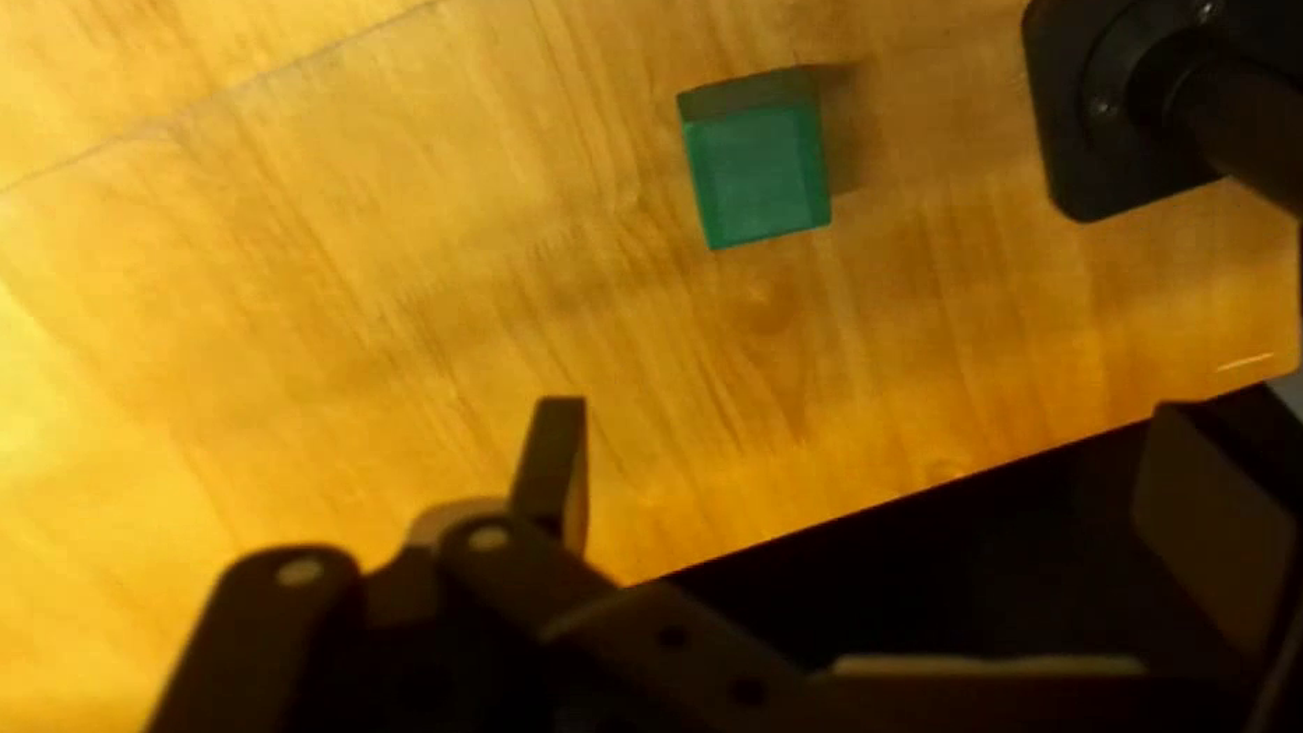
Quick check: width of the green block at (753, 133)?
0.037 metres.
